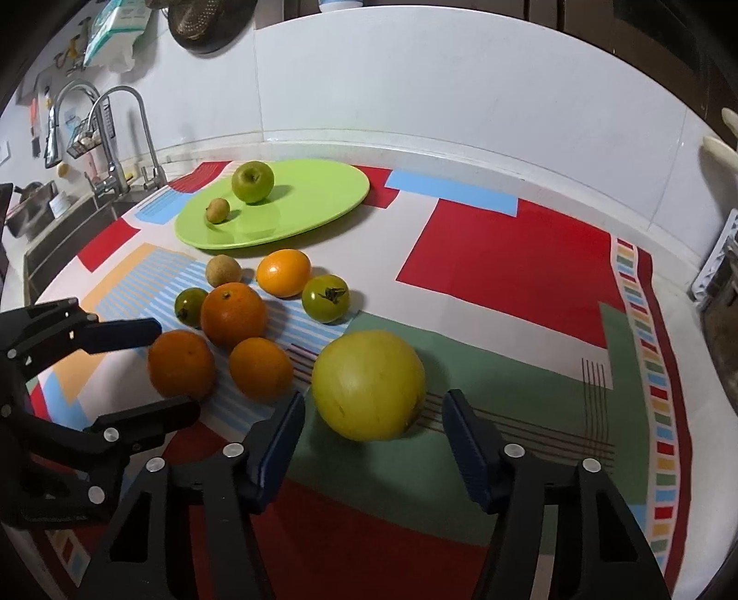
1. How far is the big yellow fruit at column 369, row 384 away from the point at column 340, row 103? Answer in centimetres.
Straight line: 36.5 centimetres.
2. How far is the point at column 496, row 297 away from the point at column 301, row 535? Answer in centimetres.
Straight line: 19.1 centimetres.
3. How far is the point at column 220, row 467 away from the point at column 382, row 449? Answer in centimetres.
Straight line: 8.0 centimetres.
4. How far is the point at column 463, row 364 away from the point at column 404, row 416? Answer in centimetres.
Straight line: 6.8 centimetres.
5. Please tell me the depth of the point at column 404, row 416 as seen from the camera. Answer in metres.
The depth is 0.103 metres.
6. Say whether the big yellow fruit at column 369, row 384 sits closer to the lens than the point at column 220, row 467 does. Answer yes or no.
no
